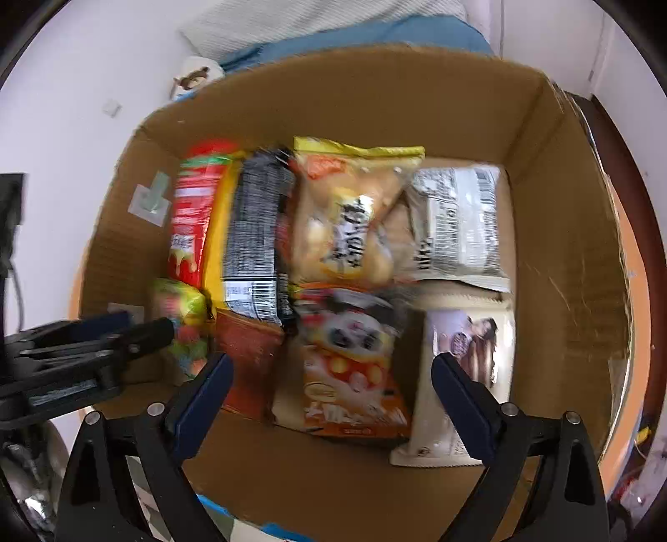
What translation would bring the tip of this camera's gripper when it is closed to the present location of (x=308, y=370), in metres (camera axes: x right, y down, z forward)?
(-0.017, 0.024, 0.040)

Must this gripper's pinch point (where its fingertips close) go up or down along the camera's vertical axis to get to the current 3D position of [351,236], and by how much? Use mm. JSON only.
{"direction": "up", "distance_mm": 64}

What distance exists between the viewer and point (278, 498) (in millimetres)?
93

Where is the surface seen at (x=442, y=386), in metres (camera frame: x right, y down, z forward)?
(0.046, 0.043, 0.094)

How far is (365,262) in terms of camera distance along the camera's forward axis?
153mm

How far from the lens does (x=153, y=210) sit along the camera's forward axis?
0.20 metres

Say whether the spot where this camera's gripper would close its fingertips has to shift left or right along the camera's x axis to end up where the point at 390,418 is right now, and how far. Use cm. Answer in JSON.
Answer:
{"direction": "right", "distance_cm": 3.7}

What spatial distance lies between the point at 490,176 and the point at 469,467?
0.20 metres

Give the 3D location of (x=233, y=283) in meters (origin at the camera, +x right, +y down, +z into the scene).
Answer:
(-0.069, 0.000, 0.174)

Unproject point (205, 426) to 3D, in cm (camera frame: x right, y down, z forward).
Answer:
(-4.5, 5.1, 7.4)

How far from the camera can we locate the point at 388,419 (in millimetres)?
148

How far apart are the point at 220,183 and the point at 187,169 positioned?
1.89 inches

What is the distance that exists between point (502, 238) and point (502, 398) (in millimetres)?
116

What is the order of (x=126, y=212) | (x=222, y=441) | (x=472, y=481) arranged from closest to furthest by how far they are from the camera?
(x=472, y=481) < (x=222, y=441) < (x=126, y=212)

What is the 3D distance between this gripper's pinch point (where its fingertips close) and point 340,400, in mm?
52

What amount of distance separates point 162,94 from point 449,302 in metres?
1.54

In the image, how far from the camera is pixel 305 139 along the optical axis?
172 mm

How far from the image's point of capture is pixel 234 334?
0.18 metres

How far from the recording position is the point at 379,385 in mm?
151

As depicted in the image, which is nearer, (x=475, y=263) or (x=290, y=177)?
(x=475, y=263)

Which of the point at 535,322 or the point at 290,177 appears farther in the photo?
the point at 290,177

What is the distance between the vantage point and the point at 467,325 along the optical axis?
13.2 cm

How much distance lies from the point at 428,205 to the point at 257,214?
0.380 ft

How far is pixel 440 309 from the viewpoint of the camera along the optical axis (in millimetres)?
138

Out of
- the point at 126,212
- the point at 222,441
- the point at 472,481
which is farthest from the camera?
the point at 126,212

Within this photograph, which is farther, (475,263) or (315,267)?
(315,267)

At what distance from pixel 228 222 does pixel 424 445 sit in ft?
0.66
